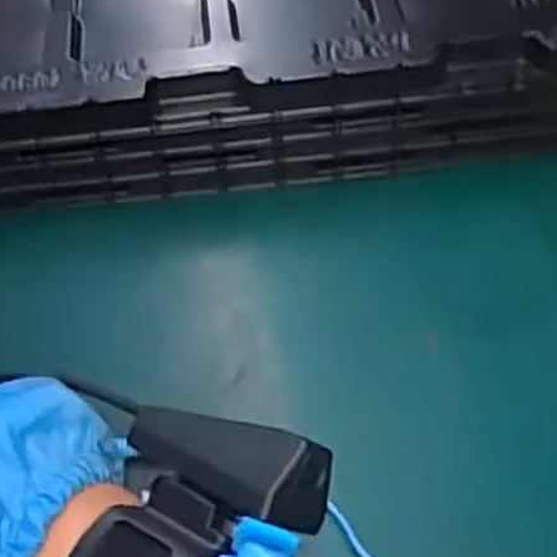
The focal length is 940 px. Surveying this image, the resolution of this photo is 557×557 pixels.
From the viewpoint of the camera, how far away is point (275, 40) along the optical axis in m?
0.460

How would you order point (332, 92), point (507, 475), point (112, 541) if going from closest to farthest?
point (112, 541)
point (507, 475)
point (332, 92)

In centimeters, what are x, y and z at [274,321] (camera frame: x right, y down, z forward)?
(-0.2, 2.0, 44.7)

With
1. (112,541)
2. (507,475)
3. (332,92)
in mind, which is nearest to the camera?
(112,541)

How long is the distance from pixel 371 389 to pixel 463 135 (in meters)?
0.139

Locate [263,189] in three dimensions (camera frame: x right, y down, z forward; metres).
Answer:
(-0.008, -0.047, 0.490)

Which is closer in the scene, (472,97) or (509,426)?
(509,426)

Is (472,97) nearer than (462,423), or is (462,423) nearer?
(462,423)

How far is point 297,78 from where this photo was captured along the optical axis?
0.444m

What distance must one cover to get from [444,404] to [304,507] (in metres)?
0.136

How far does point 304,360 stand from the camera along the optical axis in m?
0.440

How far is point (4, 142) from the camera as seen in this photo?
1.456 feet

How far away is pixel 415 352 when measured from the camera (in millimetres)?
433

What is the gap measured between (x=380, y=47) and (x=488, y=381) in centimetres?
16.5

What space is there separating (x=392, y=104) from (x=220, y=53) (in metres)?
0.087

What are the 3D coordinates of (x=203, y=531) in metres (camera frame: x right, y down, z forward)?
(-0.025, 0.081, 0.303)

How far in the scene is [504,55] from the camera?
0.462 meters

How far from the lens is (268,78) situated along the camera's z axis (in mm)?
443

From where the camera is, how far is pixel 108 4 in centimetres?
52.1

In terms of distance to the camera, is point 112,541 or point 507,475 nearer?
point 112,541

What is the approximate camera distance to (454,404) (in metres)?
0.421

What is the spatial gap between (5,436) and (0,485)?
17mm
